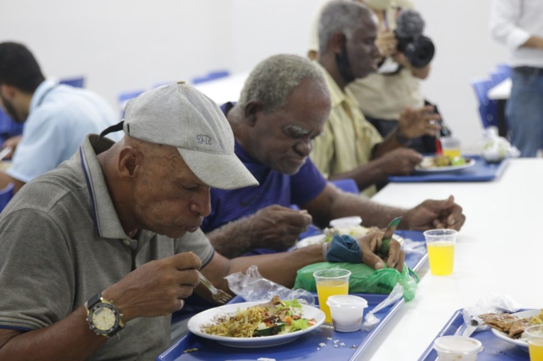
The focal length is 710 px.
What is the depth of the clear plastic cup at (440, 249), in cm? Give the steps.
Endpoints: (440, 228), (440, 276)
Actual span ~ 12.7 cm
Span in the image = 276 - 228 = 48 px
Distance from the camera = focal length * actual span / span in the image = 710 * 12.7 / 48 = 187.9 cm
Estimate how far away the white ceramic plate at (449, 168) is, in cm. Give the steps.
Endpoints: (417, 165), (474, 165)
Actual span ~ 27.0 cm
Span in the image = 474 - 417 = 57 px
Distance from the camera = focal length * actual span / span in the image = 710 * 27.0 / 57 = 336.3 cm
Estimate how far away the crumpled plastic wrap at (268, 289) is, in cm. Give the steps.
Endpoints: (229, 288), (312, 294)
Actual span ~ 20.8 cm
Span in the image = sqrt((312 - 229)**2 + (294 - 288)**2) = 83 px
Distance from the camera = focal length * actual span / span in the image = 710 * 20.8 / 83 = 177.9 cm
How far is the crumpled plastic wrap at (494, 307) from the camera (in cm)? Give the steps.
Endpoints: (462, 335), (517, 303)
Actual span ~ 13.1 cm
Span in the image = sqrt((517 - 462)**2 + (335 - 303)**2) = 64 px
Distance from the camera = focal length * actual span / span in the image = 710 * 13.1 / 64 = 145.3 cm
